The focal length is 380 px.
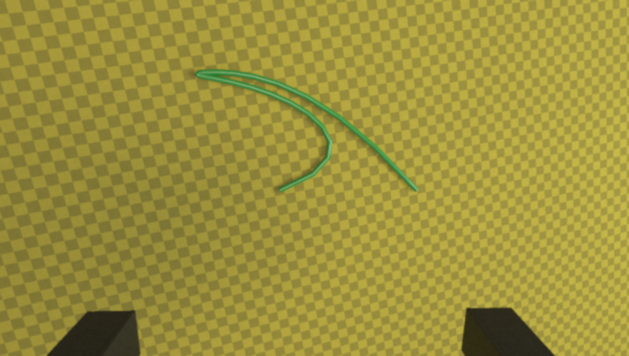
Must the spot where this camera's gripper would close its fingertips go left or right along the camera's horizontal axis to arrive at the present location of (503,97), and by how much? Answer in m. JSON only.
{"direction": "right", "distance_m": 0.180}

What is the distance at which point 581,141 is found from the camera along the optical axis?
387 millimetres

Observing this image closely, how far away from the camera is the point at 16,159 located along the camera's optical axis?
0.276m

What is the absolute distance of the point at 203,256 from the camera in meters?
0.318

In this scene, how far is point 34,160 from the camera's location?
0.279 meters

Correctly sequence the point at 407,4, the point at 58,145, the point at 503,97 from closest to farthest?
the point at 58,145
the point at 407,4
the point at 503,97

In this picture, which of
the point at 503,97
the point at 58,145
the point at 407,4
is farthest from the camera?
the point at 503,97

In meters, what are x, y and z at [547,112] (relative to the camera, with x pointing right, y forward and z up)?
(0.227, 0.372, 0.064)

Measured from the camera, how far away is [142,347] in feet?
1.045

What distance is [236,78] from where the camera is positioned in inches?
11.88

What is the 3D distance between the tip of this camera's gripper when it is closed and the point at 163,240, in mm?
232

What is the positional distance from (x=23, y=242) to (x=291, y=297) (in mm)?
213

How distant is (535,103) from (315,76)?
0.716 feet

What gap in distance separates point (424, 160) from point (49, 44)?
0.309 m

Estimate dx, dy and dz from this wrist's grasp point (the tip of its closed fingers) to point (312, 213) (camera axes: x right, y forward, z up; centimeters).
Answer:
(0.2, 22.4, 1.3)

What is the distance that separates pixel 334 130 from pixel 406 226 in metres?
0.114

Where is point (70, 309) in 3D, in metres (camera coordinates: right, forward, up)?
(-0.191, 0.301, -0.103)

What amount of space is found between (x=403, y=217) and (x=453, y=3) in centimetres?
19.4

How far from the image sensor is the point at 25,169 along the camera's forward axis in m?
0.278

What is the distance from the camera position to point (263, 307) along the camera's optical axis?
0.337 meters

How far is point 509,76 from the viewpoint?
0.356 meters

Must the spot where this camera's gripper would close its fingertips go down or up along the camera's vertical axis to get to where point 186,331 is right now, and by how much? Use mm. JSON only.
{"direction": "down", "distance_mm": 86}

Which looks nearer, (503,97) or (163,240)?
(163,240)

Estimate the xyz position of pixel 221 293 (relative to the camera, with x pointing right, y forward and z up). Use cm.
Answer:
(-7.9, 32.6, -9.8)

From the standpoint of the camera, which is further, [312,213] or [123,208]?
[312,213]

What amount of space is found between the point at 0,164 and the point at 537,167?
1.504ft

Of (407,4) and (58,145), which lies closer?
(58,145)
